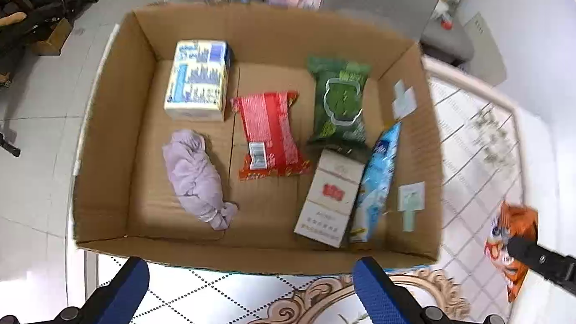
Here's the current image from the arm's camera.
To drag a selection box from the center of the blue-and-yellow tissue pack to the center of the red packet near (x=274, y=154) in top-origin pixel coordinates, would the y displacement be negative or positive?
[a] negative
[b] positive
[b] positive
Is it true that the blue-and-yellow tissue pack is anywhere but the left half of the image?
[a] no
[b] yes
[a] no
